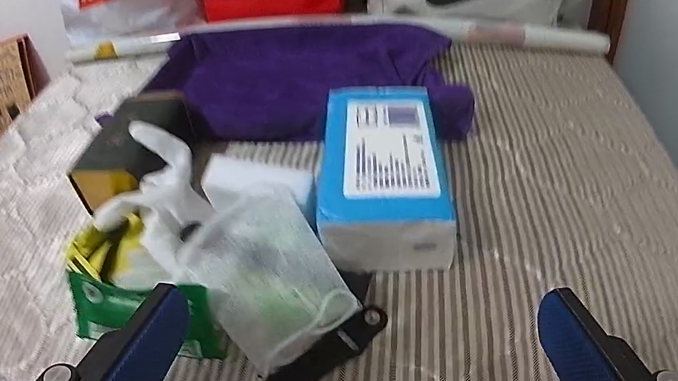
> Ranking the objects by how close they appear to the image's bottom edge, closest first, does the blue tissue pack at (386, 215) rank above the green packet at (102, 307)? Return JSON.
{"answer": "no"}
> Which side of the frame should the arm head for if it wants to avoid the white charger block at (227, 177): right or left? Return JSON.
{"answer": "right"}
> If the white charger block at (227, 177)'s image x-coordinate (increasing rightward) were mistakenly reported using the green packet at (102, 307)'s, would the value be too small or too large? Return JSON.
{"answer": "too small"}
> With x increasing to the right across the image, is the x-coordinate of the blue tissue pack at (386, 215) less than that of the green packet at (102, 307)? Return JSON.
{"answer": "no"}
